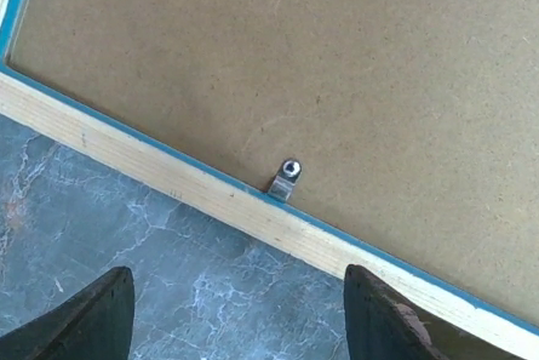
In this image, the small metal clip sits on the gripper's right.
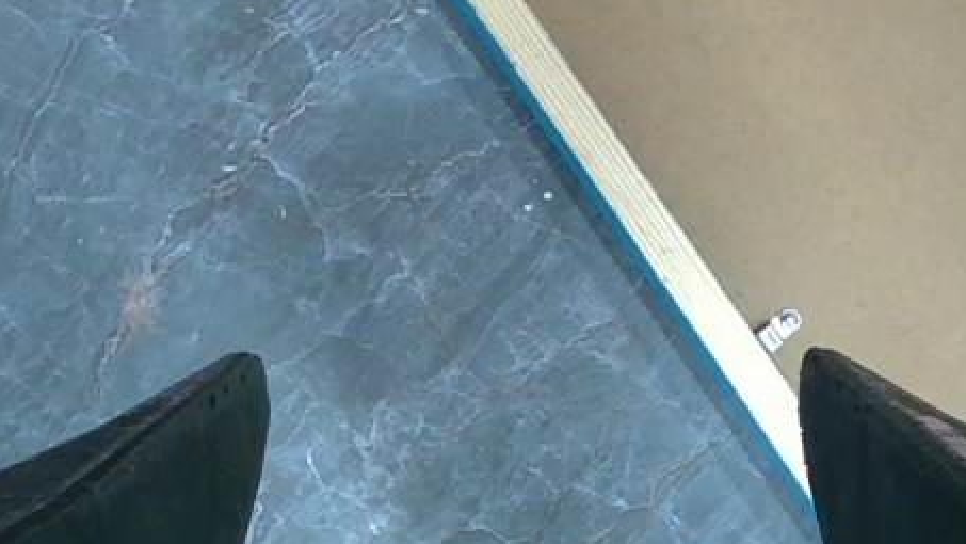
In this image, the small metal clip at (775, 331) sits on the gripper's right.
